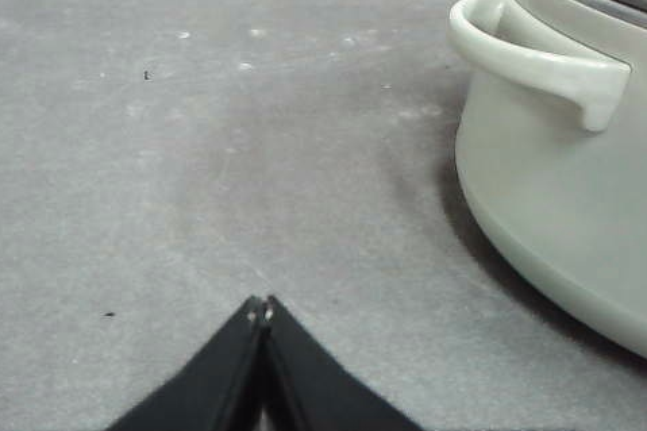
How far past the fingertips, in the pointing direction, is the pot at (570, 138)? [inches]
3.8 in
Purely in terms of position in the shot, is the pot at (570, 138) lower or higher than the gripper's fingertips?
Higher
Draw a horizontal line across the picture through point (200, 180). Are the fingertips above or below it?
Below
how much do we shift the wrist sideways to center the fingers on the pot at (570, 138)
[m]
Right by 0.110 m
